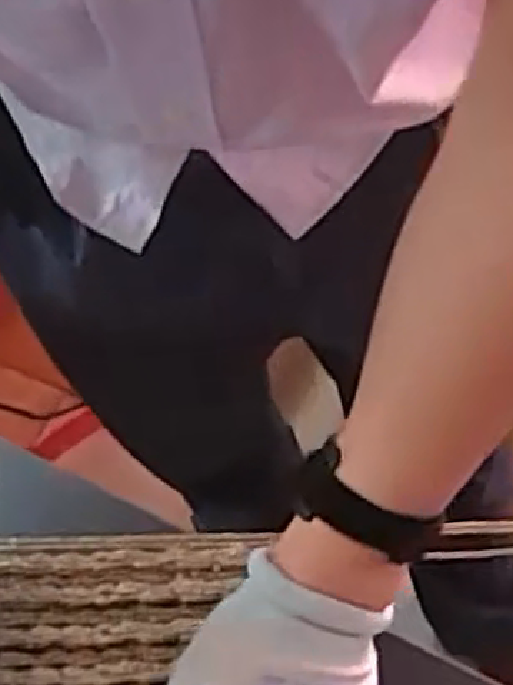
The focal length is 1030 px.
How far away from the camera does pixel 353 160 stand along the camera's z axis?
21.88 inches

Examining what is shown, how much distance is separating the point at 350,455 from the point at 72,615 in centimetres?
17.0

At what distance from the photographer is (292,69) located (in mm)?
379

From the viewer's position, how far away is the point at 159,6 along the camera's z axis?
320mm

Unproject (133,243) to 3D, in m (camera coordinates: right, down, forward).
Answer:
(-0.067, -0.054, 0.583)

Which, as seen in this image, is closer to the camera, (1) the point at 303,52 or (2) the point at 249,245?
(1) the point at 303,52

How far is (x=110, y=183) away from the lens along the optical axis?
57.2 centimetres

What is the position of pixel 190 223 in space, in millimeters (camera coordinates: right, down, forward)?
(-36, -65, 584)

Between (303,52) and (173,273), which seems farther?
(173,273)

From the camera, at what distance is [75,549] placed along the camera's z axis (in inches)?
20.46

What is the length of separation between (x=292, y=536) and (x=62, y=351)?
0.378m

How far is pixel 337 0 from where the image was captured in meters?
0.330

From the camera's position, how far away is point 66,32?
1.127 ft

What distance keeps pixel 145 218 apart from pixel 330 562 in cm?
22.8

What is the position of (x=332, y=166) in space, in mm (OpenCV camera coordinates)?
(41, -92, 552)

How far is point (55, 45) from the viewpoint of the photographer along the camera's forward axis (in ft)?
1.177

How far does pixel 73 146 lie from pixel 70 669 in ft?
0.898

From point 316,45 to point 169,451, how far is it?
61.4cm

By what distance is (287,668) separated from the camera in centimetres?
44.3

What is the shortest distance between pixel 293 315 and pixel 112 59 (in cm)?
41.3
